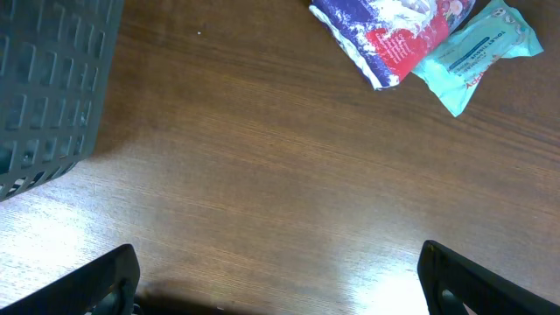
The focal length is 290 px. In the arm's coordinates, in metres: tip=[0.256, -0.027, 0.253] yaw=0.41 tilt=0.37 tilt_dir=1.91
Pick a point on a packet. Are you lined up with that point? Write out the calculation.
Packet: pixel (496, 36)
Where the gripper would land: (274, 167)
Error right in the picture ≈ 0.247 m
Error up in the picture ≈ 0.155 m
Picture right, in the arm's axes = (cos(yaw), sin(yaw)) = (cos(0.41), sin(0.41)) = (0.917, 0.399)
Picture up, in the arm's axes = (-sin(yaw), cos(yaw)) = (-0.399, 0.917)
Move = error right · picture right + error up · picture up = 0.247 · (0.917, 0.399) + 0.155 · (-0.399, 0.917) = (0.165, 0.241) m
Goal = tip + move = (0.256, -0.027) + (0.165, 0.241) = (0.421, 0.214) m
Distance to move = √(0.165² + 0.241²) = 0.292 m
Lined up (within 0.02 m)? 0.292 ≥ 0.02, so no
